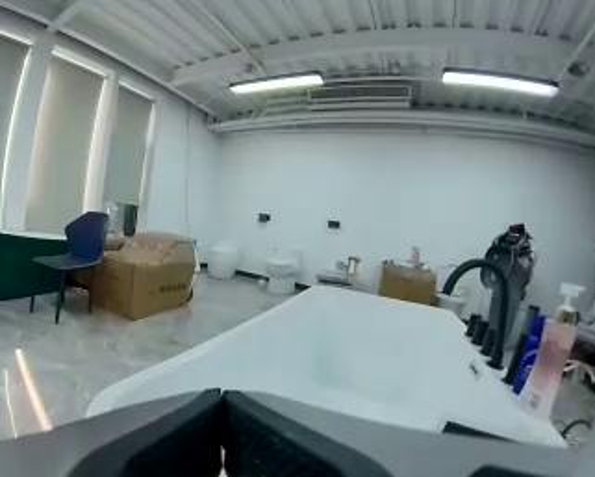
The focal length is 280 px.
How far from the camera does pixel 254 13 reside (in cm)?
241.0

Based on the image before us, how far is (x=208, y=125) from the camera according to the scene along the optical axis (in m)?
4.74

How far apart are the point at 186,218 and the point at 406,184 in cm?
357.6

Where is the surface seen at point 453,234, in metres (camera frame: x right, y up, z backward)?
(2.221, 0.066, -3.943)

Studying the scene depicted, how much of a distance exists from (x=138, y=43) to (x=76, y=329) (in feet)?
11.08

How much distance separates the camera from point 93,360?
1.23 m

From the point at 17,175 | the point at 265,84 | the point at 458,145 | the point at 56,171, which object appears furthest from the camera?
the point at 458,145

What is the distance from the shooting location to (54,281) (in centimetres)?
194.4

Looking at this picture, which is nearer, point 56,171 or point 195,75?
point 56,171

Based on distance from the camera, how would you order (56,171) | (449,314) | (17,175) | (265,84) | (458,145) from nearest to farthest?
(449,314), (17,175), (56,171), (265,84), (458,145)

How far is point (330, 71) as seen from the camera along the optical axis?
137.03 inches

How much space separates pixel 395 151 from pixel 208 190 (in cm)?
327.0

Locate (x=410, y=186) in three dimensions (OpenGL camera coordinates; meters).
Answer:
(1.664, 0.753, -4.128)

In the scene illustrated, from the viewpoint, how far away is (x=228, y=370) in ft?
2.05

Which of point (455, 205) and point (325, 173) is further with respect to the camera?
point (325, 173)

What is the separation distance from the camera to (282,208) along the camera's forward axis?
4.78m

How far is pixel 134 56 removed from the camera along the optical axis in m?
2.79

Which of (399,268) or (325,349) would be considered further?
(399,268)

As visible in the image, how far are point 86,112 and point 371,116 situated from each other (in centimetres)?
378.2

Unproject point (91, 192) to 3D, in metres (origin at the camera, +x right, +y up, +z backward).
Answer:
(-2.558, 0.636, -2.883)

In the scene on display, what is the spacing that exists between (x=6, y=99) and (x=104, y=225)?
192.5 centimetres

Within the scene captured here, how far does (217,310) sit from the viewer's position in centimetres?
273.2

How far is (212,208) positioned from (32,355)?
4.36 m
